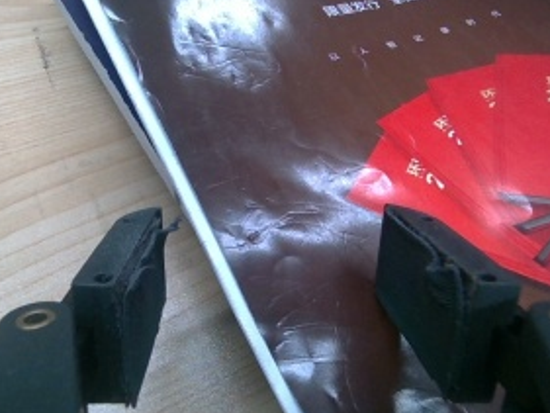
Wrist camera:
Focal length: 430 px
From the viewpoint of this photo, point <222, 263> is 9.4 centimetres away.
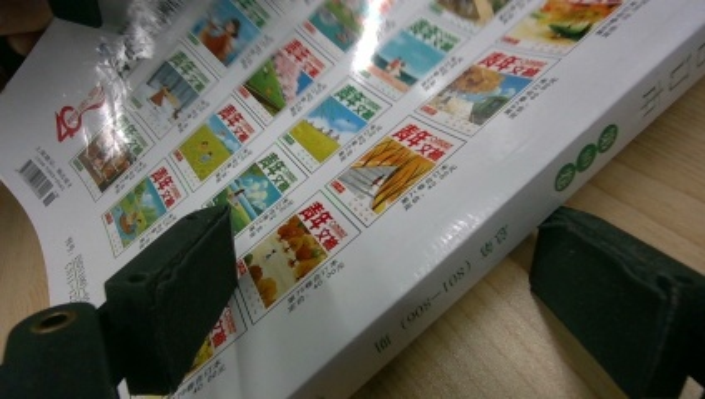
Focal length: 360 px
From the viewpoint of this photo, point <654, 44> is 8.0 centimetres away.
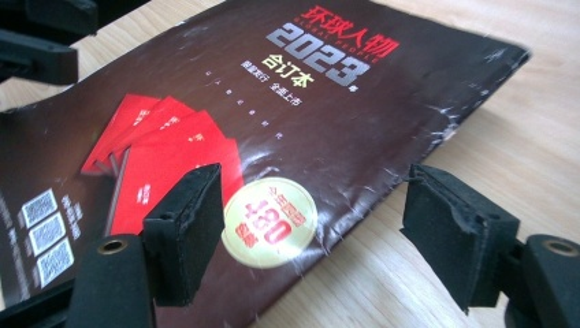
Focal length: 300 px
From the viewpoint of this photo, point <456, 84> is 15.9 centimetres away.
